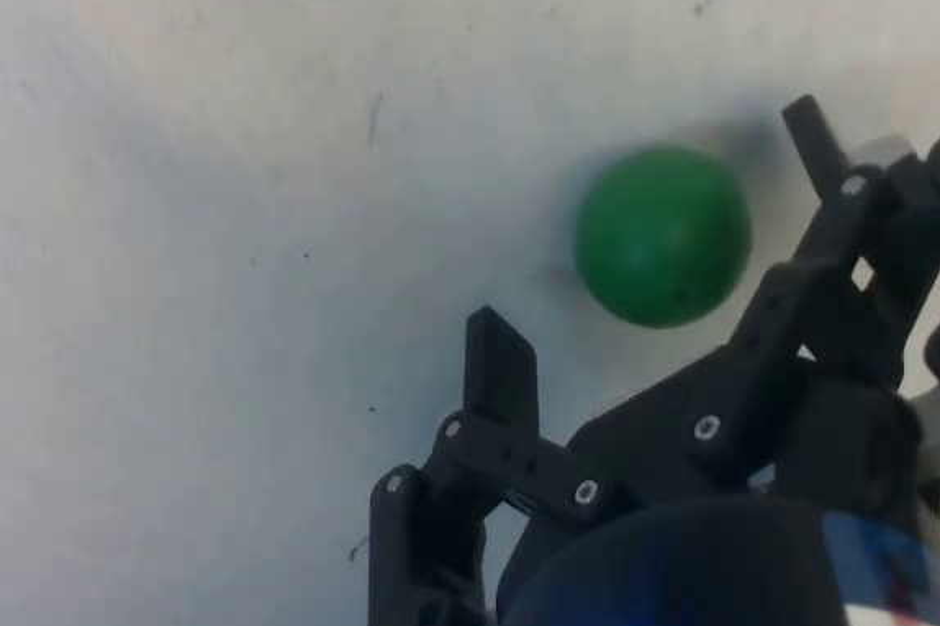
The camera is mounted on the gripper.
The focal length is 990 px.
Q1. From this photo, how wide is the green ball at (664,222)? Give it in cm. Reply in plain English.
A1. I'd estimate 4.2 cm.

